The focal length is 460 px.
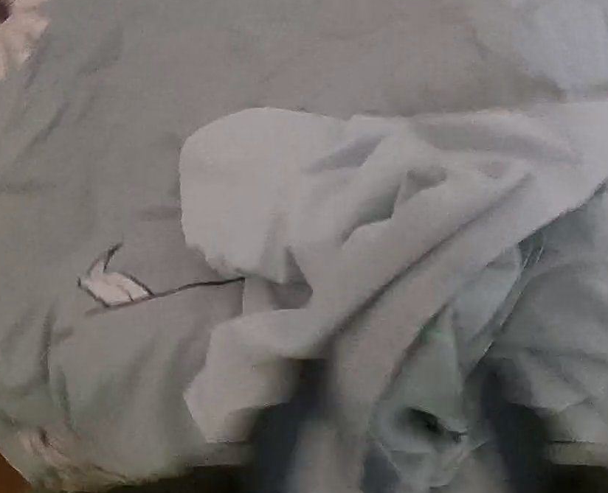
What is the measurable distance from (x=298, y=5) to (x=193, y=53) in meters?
0.09

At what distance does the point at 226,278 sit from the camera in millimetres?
219

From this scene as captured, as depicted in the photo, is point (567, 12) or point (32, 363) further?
point (32, 363)

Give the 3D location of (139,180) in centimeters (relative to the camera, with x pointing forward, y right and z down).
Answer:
(29.3, -11.3, -4.4)

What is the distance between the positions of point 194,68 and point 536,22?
23.9 cm

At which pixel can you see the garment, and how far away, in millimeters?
[468,218], 126 millimeters

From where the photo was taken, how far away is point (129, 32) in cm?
35.1

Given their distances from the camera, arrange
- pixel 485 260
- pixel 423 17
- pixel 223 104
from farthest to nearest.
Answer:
pixel 223 104 > pixel 423 17 > pixel 485 260

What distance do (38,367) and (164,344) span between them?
0.12 metres

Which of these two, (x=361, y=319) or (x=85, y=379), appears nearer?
(x=361, y=319)

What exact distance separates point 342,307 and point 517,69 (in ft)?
0.50

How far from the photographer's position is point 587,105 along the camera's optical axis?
16.0 centimetres

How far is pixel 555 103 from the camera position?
17.3cm

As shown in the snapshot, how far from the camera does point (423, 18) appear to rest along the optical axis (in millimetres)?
236

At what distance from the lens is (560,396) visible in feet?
0.46

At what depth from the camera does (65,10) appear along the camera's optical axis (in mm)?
356

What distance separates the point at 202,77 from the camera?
314 mm

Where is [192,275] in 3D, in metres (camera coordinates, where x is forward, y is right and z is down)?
(0.230, -0.057, 0.014)
